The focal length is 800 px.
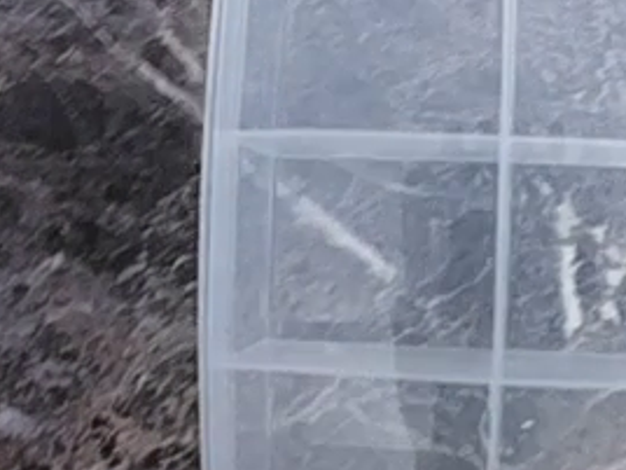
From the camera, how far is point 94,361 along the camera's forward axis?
177 millimetres

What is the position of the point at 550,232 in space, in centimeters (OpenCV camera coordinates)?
(2.4, 0.0, 7.9)

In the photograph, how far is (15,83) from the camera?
0.616 ft

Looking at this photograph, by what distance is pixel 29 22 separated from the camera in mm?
193

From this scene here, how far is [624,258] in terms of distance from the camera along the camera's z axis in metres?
0.077

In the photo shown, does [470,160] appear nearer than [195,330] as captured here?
Yes

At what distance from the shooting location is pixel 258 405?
3.40 inches

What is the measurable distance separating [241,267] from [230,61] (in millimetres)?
22

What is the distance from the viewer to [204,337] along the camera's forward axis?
86 millimetres

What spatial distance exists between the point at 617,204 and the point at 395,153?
0.077 feet

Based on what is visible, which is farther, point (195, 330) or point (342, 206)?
point (195, 330)

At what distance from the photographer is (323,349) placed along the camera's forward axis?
0.086 metres

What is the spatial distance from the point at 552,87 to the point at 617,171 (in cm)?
1.1

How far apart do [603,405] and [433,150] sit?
0.032 m

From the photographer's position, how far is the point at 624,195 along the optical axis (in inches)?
3.01

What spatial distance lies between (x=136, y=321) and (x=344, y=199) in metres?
0.109

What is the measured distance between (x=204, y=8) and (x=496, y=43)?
14.2 centimetres

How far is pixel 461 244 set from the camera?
8.1cm

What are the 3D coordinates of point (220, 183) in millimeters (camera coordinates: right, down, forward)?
(-10, -5, 86)

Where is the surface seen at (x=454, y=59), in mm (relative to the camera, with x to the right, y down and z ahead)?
(14, -18, 81)
